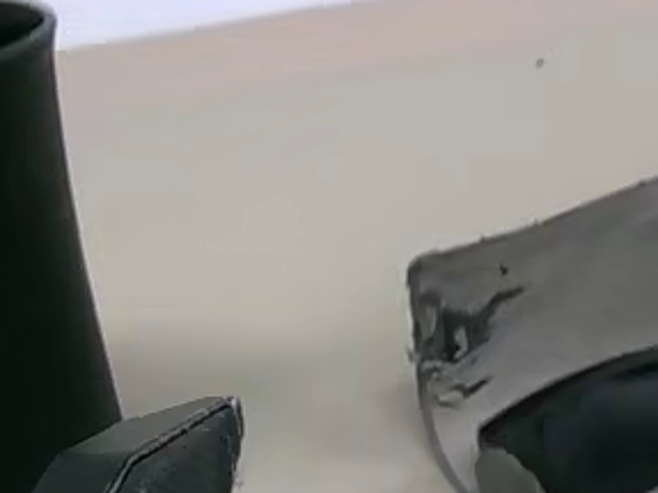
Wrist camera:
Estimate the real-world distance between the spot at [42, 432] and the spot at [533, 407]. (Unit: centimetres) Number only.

10.1

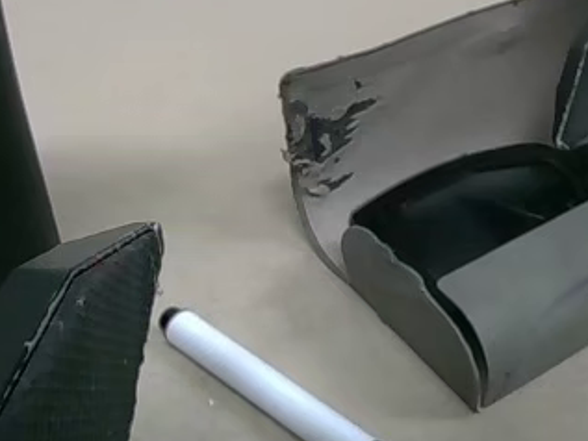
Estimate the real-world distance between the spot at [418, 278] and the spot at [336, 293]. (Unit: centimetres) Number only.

4.5

